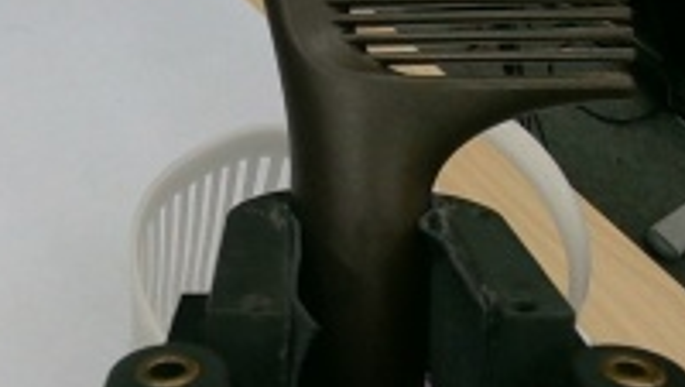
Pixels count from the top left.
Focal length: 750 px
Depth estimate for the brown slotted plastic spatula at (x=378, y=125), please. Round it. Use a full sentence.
The camera is separated from the brown slotted plastic spatula at (x=378, y=125) by 8 cm.
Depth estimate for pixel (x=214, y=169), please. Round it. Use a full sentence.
The camera is separated from pixel (x=214, y=169) by 24 cm.
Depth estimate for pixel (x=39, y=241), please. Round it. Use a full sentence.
The camera is separated from pixel (x=39, y=241) by 30 cm.
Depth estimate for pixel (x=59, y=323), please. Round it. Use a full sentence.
The camera is separated from pixel (x=59, y=323) by 28 cm.
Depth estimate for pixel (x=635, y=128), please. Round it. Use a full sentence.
The camera is separated from pixel (x=635, y=128) by 155 cm.
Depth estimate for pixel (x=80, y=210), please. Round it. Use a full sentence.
The camera is separated from pixel (x=80, y=210) by 32 cm.
